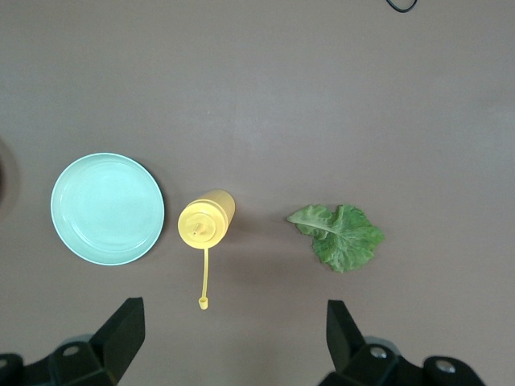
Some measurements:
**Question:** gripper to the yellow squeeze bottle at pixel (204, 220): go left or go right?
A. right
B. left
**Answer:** B

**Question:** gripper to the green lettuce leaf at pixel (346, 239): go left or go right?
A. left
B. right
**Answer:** B

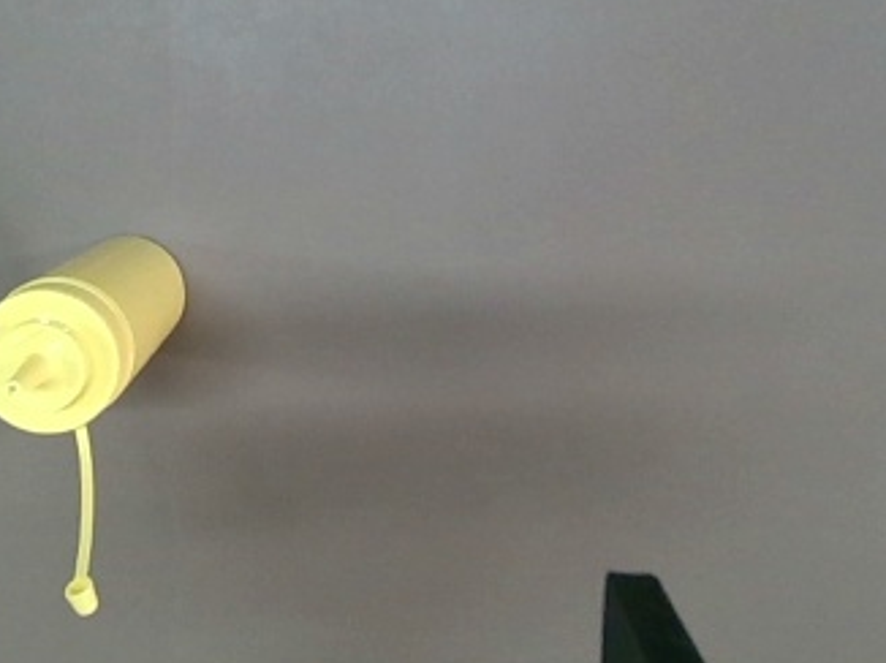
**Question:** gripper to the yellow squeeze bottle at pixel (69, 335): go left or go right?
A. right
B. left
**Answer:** B

